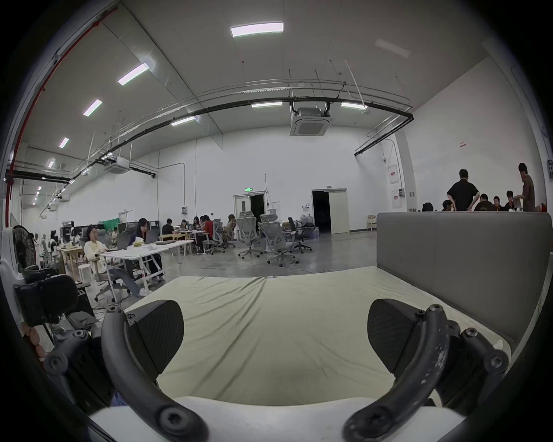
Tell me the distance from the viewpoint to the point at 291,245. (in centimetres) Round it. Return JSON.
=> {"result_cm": 343}
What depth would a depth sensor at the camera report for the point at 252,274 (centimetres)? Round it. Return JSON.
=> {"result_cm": 291}
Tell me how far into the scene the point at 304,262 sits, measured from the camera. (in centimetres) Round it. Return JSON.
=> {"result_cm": 345}
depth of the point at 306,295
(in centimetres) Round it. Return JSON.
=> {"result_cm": 102}
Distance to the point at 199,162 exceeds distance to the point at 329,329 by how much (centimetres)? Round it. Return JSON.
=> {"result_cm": 653}
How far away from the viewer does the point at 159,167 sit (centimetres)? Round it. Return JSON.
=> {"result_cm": 715}
